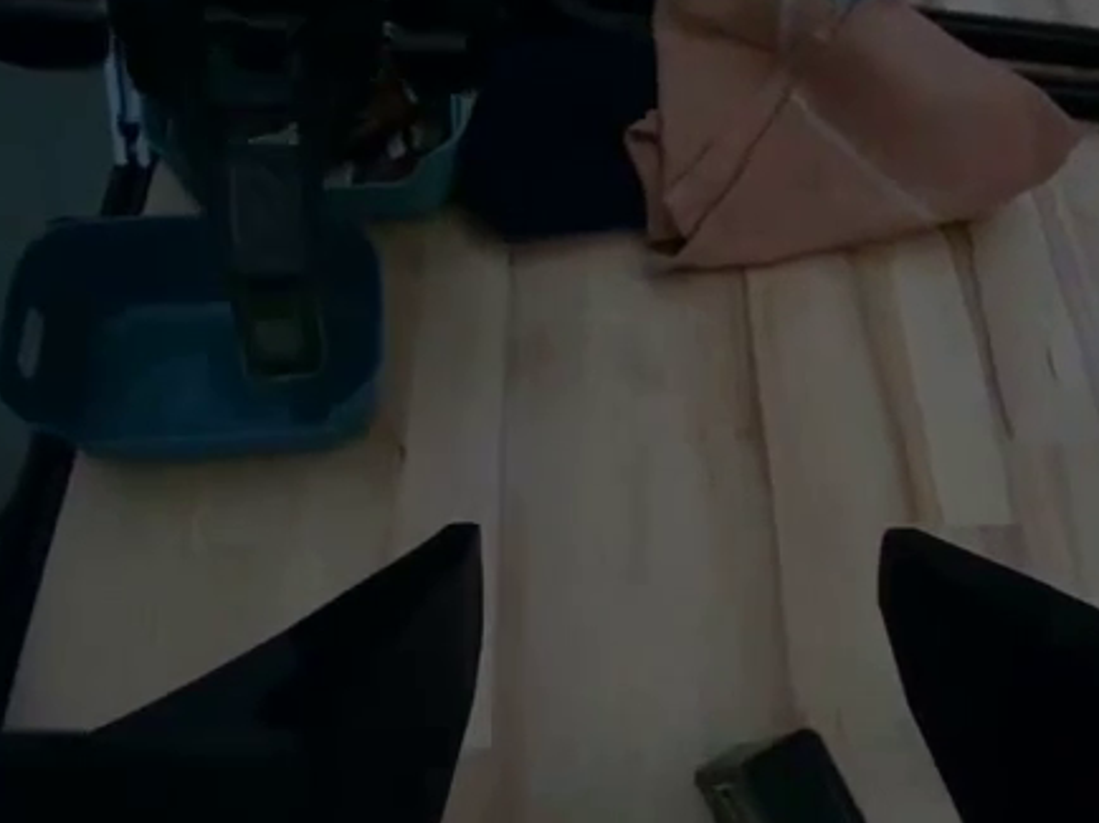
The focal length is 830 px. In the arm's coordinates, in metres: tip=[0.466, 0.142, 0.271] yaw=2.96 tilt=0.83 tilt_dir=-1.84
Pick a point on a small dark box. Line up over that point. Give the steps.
Small dark box: at (778, 806)
Spot straight below the gripper: (580, 750)
Offset right in the image ≈ 0.066 m
Offset up in the image ≈ -0.025 m
Image right, in the arm's axes = (cos(yaw), sin(yaw)) = (cos(2.96), sin(2.96)) = (-0.984, 0.181)
Image up, in the arm's axes = (-sin(yaw), cos(yaw)) = (-0.181, -0.984)
Move = offset right * image right + offset up * image up = 0.066 * (-0.984, 0.181) + (-0.025) * (-0.181, -0.984) = (-0.060, 0.037) m
Goal = tip + move = (0.466, 0.142) + (-0.060, 0.037) = (0.406, 0.179) m
Distance to move = sqrt((-0.060)^2 + 0.037^2) = 0.070 m
Lined up before moving (within 0.02 m)? 0.070 >= 0.02, so no
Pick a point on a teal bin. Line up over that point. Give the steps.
Teal bin: at (183, 338)
Spot straight below the gripper: (580, 750)
Offset right in the image ≈ -0.208 m
Offset up in the image ≈ 0.190 m
Image right, in the arm's axes = (cos(yaw), sin(yaw)) = (cos(2.96), sin(2.96)) = (-0.984, 0.181)
Image up, in the arm's axes = (-sin(yaw), cos(yaw)) = (-0.181, -0.984)
Move = offset right * image right + offset up * image up = -0.208 * (-0.984, 0.181) + 0.190 * (-0.181, -0.984) = (0.170, -0.225) m
Goal = tip + move = (0.466, 0.142) + (0.170, -0.225) = (0.636, -0.083) m
Distance to move = sqrt(0.170^2 + (-0.225)^2) = 0.282 m
Lined up before moving (within 0.02 m)? 0.282 >= 0.02, so no
